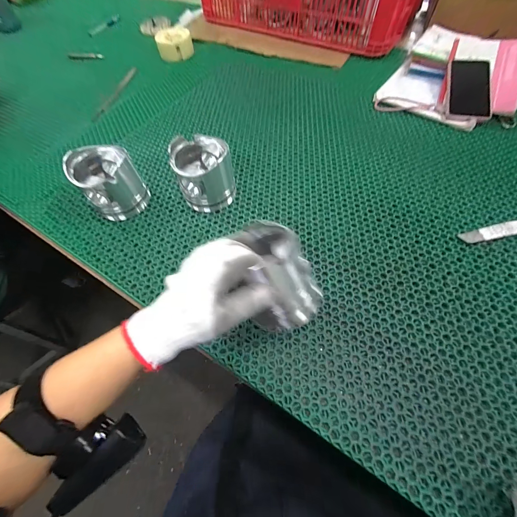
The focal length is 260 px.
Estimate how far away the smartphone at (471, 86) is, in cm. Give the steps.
Edges: (469, 60), (469, 117)
Real size parallel to the image plane ≈ 12.0 cm
Size in pixels = 117 - 60 = 57 px
Depth = focal length * real size / size in pixels = 260 * 12.0 / 57 = 54.7 cm
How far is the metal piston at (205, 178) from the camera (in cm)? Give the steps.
Edges: (202, 134), (202, 212)
Real size parallel to the image plane ≈ 12.9 cm
Size in pixels = 212 - 134 = 78 px
Depth = focal length * real size / size in pixels = 260 * 12.9 / 78 = 43.0 cm
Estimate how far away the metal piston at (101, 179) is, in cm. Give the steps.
Edges: (83, 146), (126, 220)
Real size parallel to the image plane ≈ 14.2 cm
Size in pixels = sqrt((126 - 83)^2 + (220 - 146)^2) = 86 px
Depth = focal length * real size / size in pixels = 260 * 14.2 / 86 = 42.9 cm
